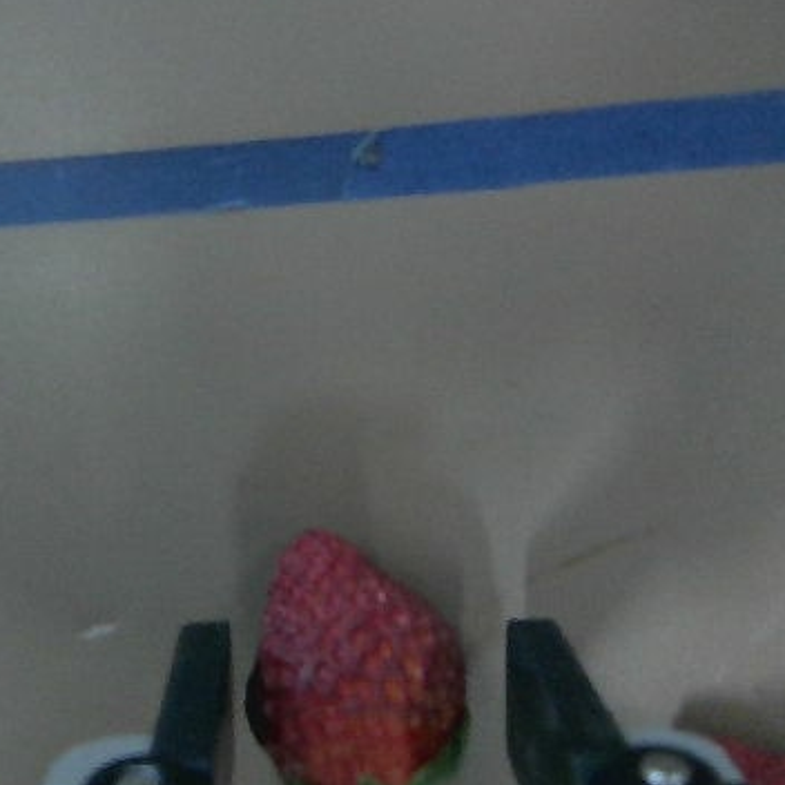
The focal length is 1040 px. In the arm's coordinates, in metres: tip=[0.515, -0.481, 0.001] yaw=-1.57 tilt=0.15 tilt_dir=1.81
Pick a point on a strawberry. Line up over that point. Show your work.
Strawberry: at (357, 714)
Spot straight below the gripper: (367, 683)
Offset right in the image ≈ 0.001 m
Offset up in the image ≈ 0.007 m, after correcting for the viewing angle (in raw pixels, the point is below the landing spot)
Image right, in the arm's axes = (cos(yaw), sin(yaw)) = (cos(-1.57), sin(-1.57)) = (0.001, -1.000)
Image up, in the arm's axes = (-sin(yaw), cos(yaw)) = (1.000, 0.001)
Move = offset right × image right + offset up × image up = 0.001 × (0.001, -1.000) + 0.007 × (1.000, 0.001) = (0.007, -0.001) m
Target = tip + move = (0.515, -0.481) + (0.007, -0.001) = (0.522, -0.482) m
Length of the move = √(0.007² + (-0.001)²) = 0.007 m
Lined up before moving (within 0.02 m)? 0.007 < 0.02, so yes
